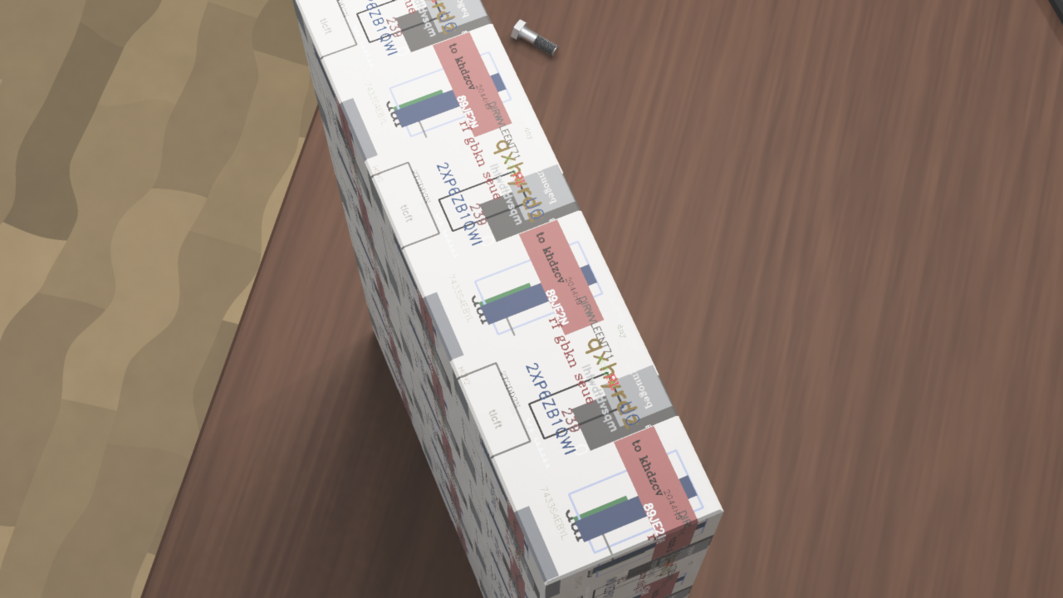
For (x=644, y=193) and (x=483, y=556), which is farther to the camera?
(x=644, y=193)

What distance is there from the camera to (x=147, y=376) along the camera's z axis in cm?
145.6

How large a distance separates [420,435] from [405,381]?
0.050m

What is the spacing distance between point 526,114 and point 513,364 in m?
0.077

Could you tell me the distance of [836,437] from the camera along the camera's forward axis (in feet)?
2.482

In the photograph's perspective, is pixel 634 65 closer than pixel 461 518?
No

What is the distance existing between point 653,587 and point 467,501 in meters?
0.115

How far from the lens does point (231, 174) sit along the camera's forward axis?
5.013 ft

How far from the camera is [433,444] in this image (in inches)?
26.29

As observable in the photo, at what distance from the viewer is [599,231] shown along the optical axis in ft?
2.605

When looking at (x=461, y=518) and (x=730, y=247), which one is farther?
(x=730, y=247)

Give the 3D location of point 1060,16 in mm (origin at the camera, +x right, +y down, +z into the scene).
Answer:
(263, -140, 833)

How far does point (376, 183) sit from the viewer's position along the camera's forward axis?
478 millimetres

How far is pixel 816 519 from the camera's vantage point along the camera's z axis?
2.436 feet

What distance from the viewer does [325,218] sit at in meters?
0.796

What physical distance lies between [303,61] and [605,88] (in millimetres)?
799

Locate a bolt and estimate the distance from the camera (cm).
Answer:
[533, 37], 82.5 cm

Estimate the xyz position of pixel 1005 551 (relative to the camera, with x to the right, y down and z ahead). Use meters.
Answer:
(0.208, 0.111, 0.737)
